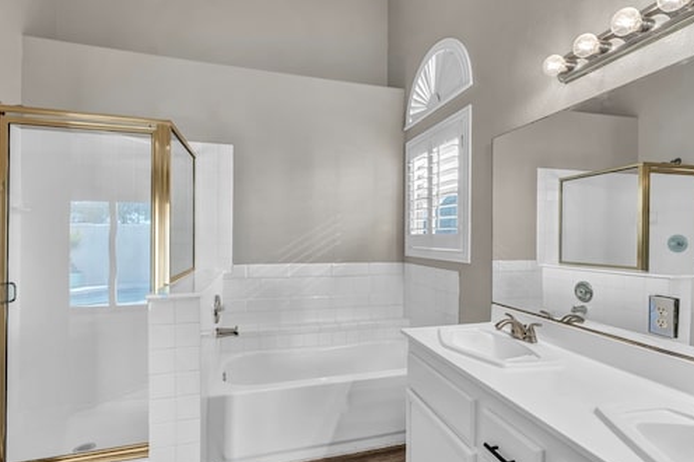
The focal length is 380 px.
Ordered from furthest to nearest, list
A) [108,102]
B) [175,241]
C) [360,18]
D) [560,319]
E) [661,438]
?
[360,18] > [108,102] > [175,241] > [560,319] > [661,438]

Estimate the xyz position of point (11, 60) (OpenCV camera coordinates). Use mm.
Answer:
(-2049, -1040, 2485)

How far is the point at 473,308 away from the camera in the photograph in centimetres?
220

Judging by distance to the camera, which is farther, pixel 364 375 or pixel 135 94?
pixel 135 94

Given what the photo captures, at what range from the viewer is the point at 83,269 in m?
2.17

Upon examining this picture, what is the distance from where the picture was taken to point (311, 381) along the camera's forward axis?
2.14 m

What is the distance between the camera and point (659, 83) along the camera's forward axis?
3.79 feet

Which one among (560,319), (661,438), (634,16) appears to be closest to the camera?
(661,438)

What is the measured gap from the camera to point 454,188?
7.97 ft

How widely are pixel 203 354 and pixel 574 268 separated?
167cm

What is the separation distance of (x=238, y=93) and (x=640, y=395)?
297 cm

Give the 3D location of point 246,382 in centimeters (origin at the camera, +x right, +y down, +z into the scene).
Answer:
(-69, 106, 266)

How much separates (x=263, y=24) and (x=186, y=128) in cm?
118

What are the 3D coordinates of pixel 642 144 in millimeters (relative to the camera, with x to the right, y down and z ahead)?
(965, -279, 1187)

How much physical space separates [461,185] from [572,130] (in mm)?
885

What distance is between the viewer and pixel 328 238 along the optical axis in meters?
3.11

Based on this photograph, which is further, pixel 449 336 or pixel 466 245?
pixel 466 245

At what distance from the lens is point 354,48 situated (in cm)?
348

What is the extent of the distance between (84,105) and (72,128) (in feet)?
2.85

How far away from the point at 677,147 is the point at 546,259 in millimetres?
658

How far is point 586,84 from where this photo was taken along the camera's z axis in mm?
1462

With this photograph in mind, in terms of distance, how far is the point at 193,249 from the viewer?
8.87 feet
